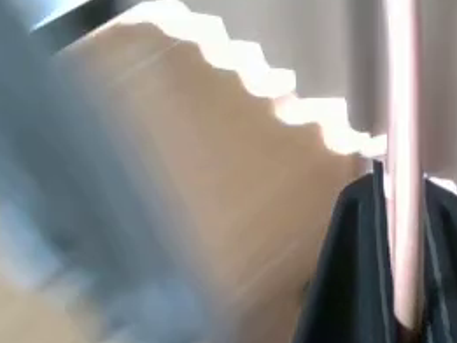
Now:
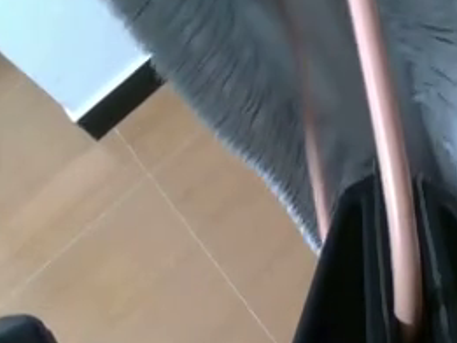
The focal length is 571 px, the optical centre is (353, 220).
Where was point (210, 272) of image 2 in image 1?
[13, 279]
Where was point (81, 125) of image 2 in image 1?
out of view
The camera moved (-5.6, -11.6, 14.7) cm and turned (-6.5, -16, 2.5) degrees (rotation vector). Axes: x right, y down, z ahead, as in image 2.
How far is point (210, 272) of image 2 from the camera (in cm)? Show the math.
Same point in image 1: (13, 279)
Lens distortion: small
Corrected for the turn = (13, 279) rotated by (6.5, 16, -2.5) degrees = (205, 221)
Disparity in y = 221 - 272 = -51 px
Pixels from centre = 221 - 220 = 1 px
Depth = (focal length * move down - pixels from centre * move ahead) / disparity = (571 * (-11.6) - 1 * 14.7) / (-51) = (-6623.6 - 14.7) / (-51) = -6638.3 / (-51) = 130.2 cm
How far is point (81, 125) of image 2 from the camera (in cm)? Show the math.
Same point in image 1: out of view, so can't triangulate
Estimated depth ≈ 165.1 cm
